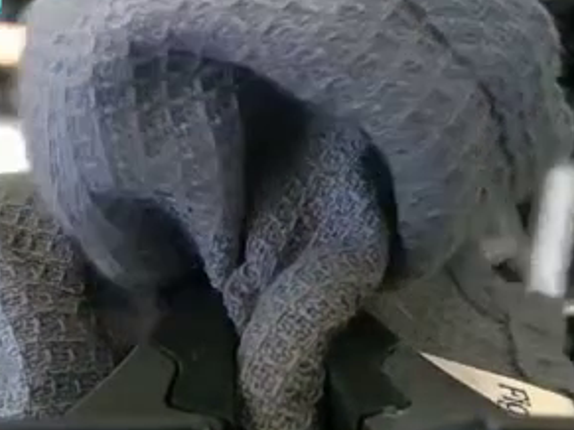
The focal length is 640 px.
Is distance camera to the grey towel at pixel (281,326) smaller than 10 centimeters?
yes

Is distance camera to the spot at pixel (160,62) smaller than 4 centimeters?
no

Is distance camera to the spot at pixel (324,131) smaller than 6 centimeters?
no

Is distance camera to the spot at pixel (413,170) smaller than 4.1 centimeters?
no

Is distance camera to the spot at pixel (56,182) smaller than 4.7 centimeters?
no

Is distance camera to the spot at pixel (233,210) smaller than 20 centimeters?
yes

